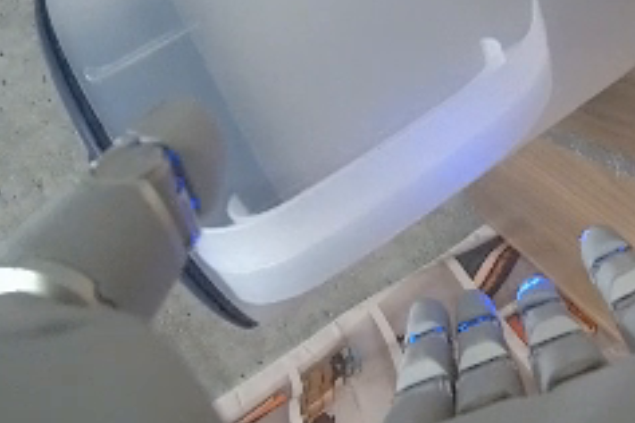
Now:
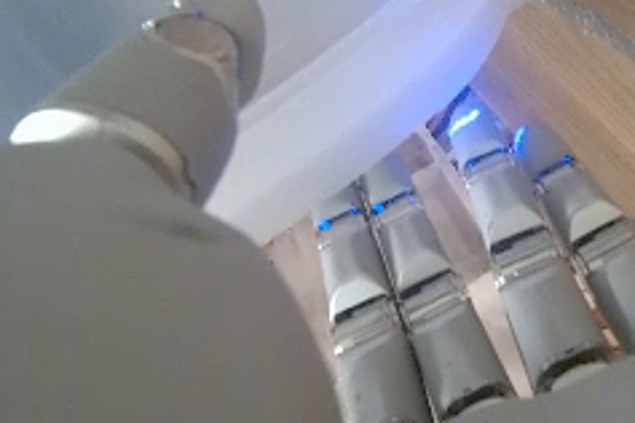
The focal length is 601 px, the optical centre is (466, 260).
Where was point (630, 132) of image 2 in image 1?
out of view
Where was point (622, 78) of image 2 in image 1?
out of view
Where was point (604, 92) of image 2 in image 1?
out of view
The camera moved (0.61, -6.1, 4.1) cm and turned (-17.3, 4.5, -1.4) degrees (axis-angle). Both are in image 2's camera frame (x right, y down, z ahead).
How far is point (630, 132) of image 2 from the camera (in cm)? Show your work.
In image 1: out of view, so can't triangulate
Depth ≈ 43.0 cm
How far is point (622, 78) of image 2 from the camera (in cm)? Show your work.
In image 1: out of view, so can't triangulate
Depth ≈ 39.7 cm
